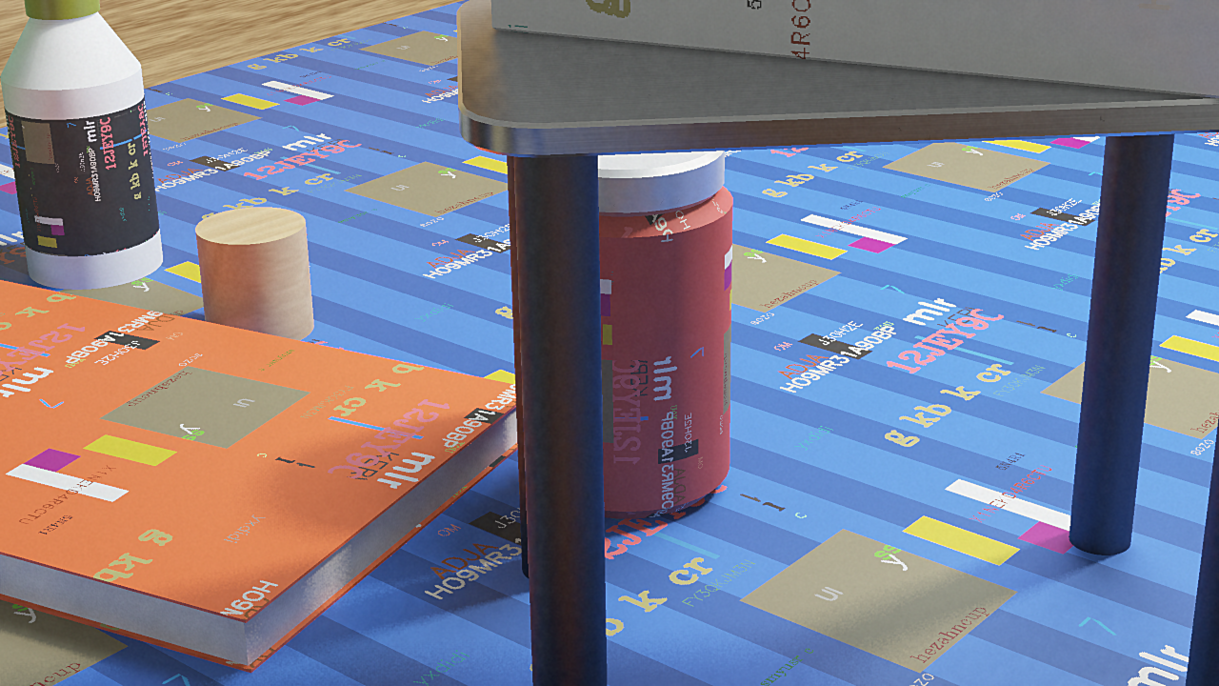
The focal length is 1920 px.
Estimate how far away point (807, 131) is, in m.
0.43
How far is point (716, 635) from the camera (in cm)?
56.2
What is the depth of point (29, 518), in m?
0.60
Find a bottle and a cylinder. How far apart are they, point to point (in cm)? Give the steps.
Bottle: pixel (80, 150), depth ≈ 79.5 cm
Cylinder: pixel (256, 271), depth ≈ 74.4 cm
Offset in the image plane ≈ 9.7 cm
Depth offset = 79.5 − 74.4 = 5.1 cm
Total distance = √(offset in the image plane² + depth offset²) = √(9.7² + 5.1²) = 11.0 cm
